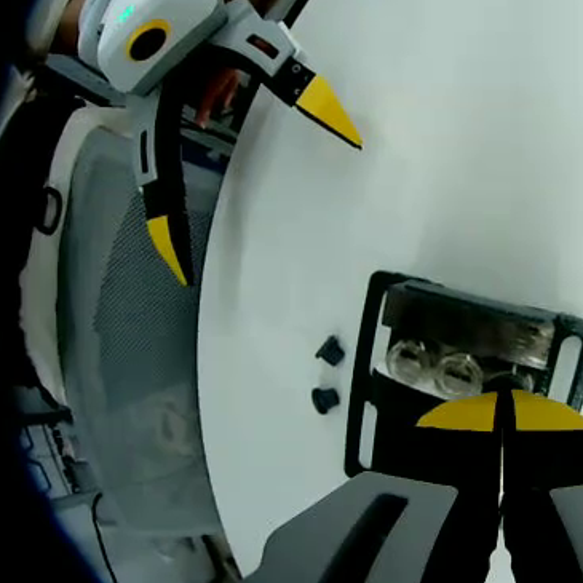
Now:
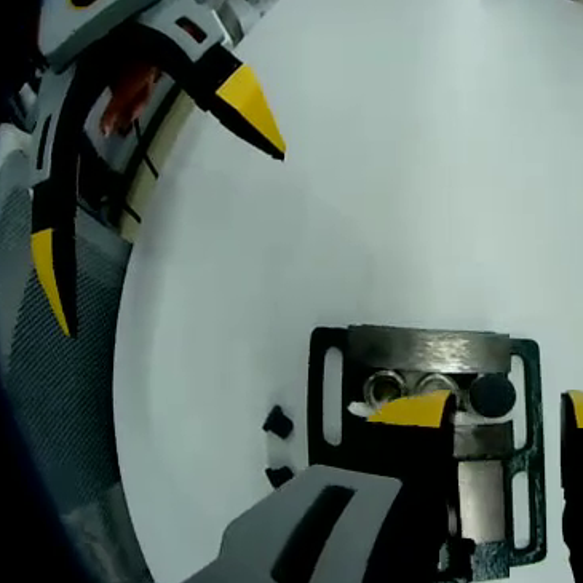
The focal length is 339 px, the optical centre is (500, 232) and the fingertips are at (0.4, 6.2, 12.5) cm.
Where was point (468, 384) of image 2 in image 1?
[497, 372]
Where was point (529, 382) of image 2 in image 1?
[579, 367]
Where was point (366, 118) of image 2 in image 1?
[460, 59]
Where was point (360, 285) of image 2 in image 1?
[428, 240]
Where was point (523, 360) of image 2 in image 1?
[581, 341]
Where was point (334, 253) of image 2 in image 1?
[406, 201]
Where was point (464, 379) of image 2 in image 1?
[490, 362]
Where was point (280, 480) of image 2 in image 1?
[325, 401]
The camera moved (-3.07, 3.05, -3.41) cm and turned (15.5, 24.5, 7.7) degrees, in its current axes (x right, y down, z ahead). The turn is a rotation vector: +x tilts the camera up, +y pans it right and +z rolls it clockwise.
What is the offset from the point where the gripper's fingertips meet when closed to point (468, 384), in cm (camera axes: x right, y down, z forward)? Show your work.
Match in image 1: (497, 372)
Lens distortion: large, but it mostly cancels out here
Without the rotation = (497, 372) rotated by (-15.5, -24.5, -7.7) degrees = (359, 530)
Shift in y = 530 − 384 = 146 px
Pixels from centre = 530 − 232 = 298 px
Depth = (focal length × move down − pixels from centre × move ahead) ÷ shift = (339 × 3.05 − 298 × (-3.41)) ÷ 146 = (1033.95 − (-1016.18)) ÷ 146 = 2050.13 ÷ 146 = 14.0 cm
Right of the camera ≈ -1.4 cm
Down from the camera ≈ 6.8 cm
From the fingertips = (right, down, depth) − fingertips = (-1.4, 6.8, 14.0) − (0.4, 6.2, 12.5) = (-1.8, 0.6, 1.5) cm
Is that point where the fingertips would close? maybe
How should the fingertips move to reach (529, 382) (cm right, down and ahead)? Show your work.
Match in image 1: (579, 367)
Lens distortion: large, but it mostly cancels out here
Without the rotation = (579, 367) rotated by (-15.5, -24.5, -7.7) degrees = (459, 482)
Shift in y = 482 − 382 = 100 px
Pixels from centre = 482 − 232 = 250 px
Depth = (focal length × move down − pixels from centre × move ahead) ÷ shift = (339 × 3.05 − 250 × (-3.41)) ÷ 100 = (1033.95 − (-852.5)) ÷ 100 = 1886.45 ÷ 100 = 18.9 cm
Right of the camera ≈ 1.7 cm
Down from the camera ≈ 9.0 cm
From the fingertips = (right, down, depth) − fingertips = (1.7, 9.0, 18.9) − (0.4, 6.2, 12.5) = (1.3, 2.8, 6.4) cm
Is that point where the fingertips would close? no
